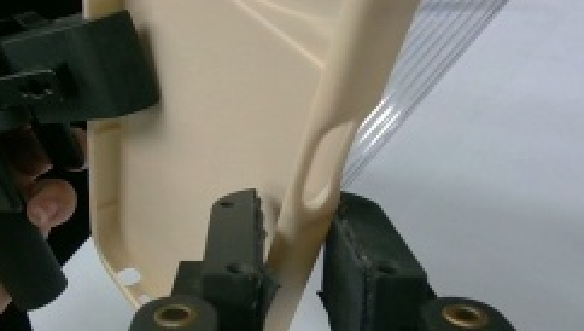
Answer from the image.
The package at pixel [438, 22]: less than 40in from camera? yes
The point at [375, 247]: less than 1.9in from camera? no
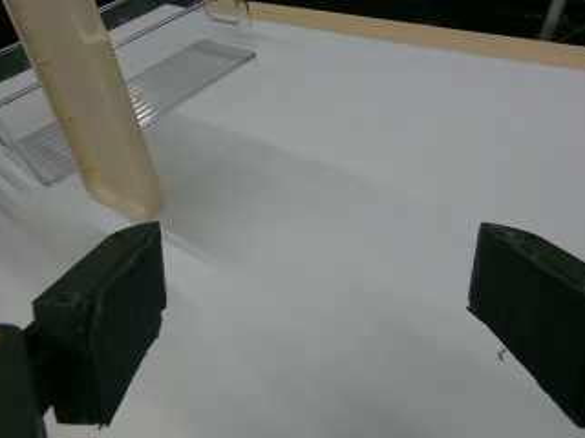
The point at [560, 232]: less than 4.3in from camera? no
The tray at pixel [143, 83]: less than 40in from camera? yes
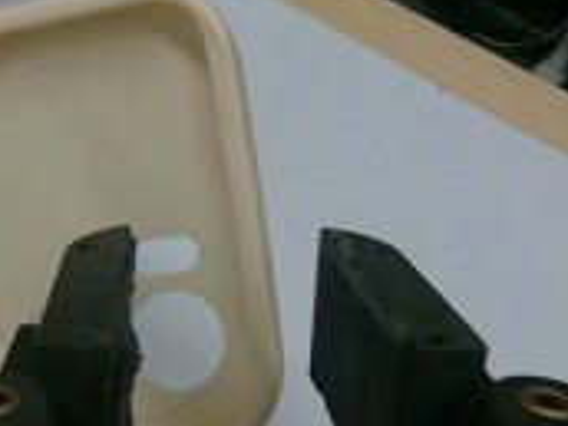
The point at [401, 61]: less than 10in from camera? no
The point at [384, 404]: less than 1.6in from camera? no
